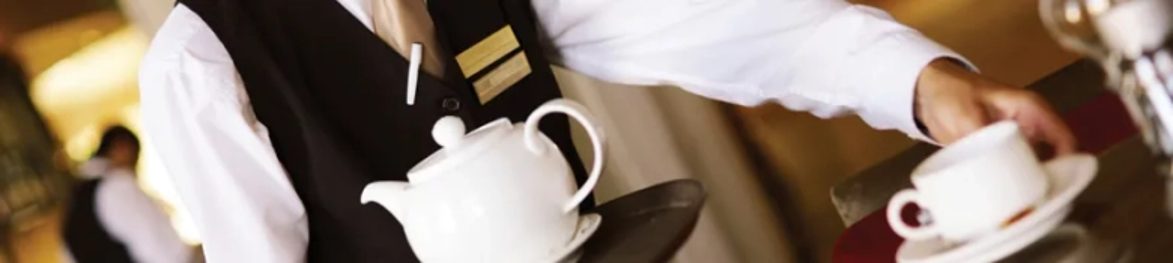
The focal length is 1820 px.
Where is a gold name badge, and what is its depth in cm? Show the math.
Pixel: (491, 57)
Edges: (474, 86), (516, 36)
Span in the image = sqrt((516 - 474)**2 + (86 - 36)**2) = 65 px
Actual span ~ 5.6 cm
Depth = focal length * actual span / span in the image = 1820 * 5.6 / 65 = 156.8 cm
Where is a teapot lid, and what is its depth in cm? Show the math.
Pixel: (456, 145)
Edges: (408, 173), (507, 119)
Span in the image = sqrt((507 - 408)**2 + (173 - 119)**2) = 113 px
Actual span ~ 7.3 cm
Depth = focal length * actual span / span in the image = 1820 * 7.3 / 113 = 117.6 cm
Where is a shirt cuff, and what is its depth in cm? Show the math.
Pixel: (898, 80)
Edges: (877, 126), (918, 33)
Span in the image = sqrt((918 - 877)**2 + (126 - 33)**2) = 102 px
Actual span ~ 7.5 cm
Depth = focal length * actual span / span in the image = 1820 * 7.5 / 102 = 133.8 cm
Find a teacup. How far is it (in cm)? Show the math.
Pixel: (973, 187)
Edges: (889, 224), (1035, 157)
Span in the image = sqrt((1035 - 889)**2 + (224 - 157)**2) = 161 px
Actual span ~ 9.5 cm
Depth = focal length * actual span / span in the image = 1820 * 9.5 / 161 = 107.4 cm
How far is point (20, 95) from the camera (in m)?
1.945
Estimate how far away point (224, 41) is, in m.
1.426
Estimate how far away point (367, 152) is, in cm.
149.9
